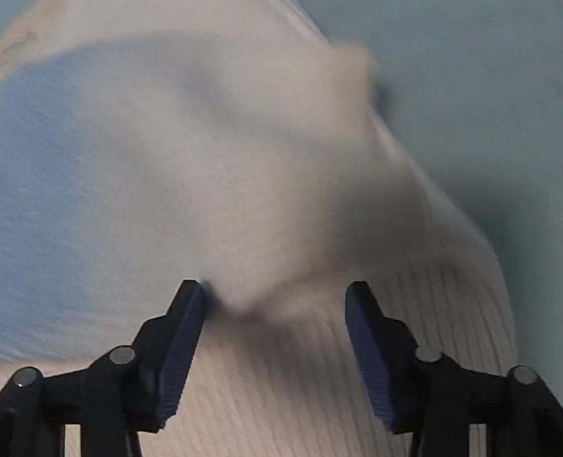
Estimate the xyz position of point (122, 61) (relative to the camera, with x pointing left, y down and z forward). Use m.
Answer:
(0.070, -0.073, 0.127)

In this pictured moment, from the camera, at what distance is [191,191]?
0.375 feet

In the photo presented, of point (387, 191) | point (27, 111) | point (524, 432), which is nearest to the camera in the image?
point (524, 432)

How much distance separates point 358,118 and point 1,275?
0.568ft

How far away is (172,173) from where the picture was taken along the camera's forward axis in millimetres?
115

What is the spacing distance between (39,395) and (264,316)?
76 millimetres

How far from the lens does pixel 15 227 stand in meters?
0.13

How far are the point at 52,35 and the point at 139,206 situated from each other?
13.4cm

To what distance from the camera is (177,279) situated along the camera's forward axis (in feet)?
0.38

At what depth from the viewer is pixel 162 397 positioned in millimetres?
68

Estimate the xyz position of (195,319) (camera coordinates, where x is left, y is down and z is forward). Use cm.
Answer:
(2.6, 2.8, 10.0)

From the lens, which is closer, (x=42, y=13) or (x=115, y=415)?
(x=115, y=415)

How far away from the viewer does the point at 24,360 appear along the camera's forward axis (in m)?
0.12

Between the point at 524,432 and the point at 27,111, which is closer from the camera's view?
the point at 524,432

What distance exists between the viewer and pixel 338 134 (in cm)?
10.1

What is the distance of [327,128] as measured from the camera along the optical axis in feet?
0.34

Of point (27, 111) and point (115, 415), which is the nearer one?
point (115, 415)

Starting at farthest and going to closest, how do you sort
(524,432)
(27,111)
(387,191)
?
1. (27,111)
2. (387,191)
3. (524,432)

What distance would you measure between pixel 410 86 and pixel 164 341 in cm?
12.5

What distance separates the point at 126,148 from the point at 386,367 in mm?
114

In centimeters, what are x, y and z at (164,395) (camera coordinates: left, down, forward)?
(2.6, 3.9, 6.9)

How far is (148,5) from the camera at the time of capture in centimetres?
13.5
